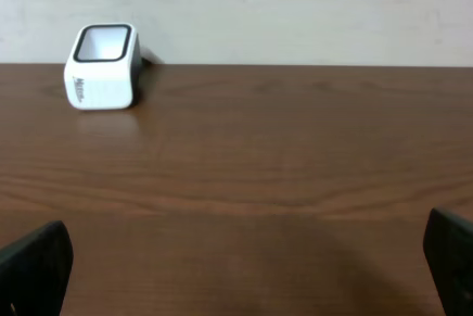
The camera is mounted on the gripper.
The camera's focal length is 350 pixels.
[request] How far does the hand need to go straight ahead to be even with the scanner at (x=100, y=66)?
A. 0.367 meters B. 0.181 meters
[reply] A
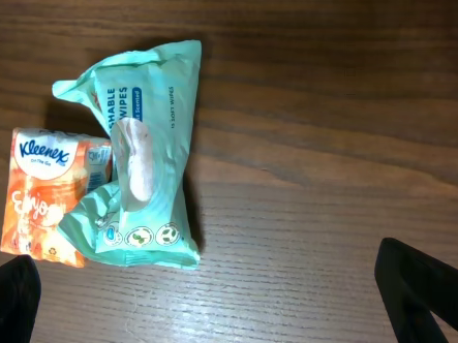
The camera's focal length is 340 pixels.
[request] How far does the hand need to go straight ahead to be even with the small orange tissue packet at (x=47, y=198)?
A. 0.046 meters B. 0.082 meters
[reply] B
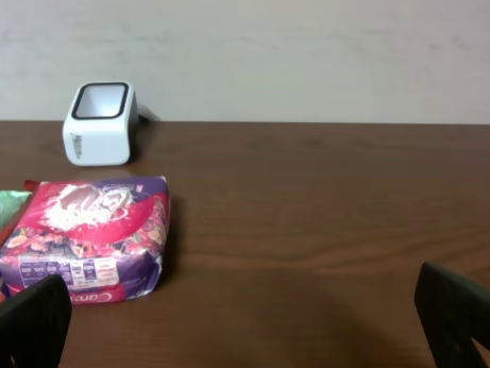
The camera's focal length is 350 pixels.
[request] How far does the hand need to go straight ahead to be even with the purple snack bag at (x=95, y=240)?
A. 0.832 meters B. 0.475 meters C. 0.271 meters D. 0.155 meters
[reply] D
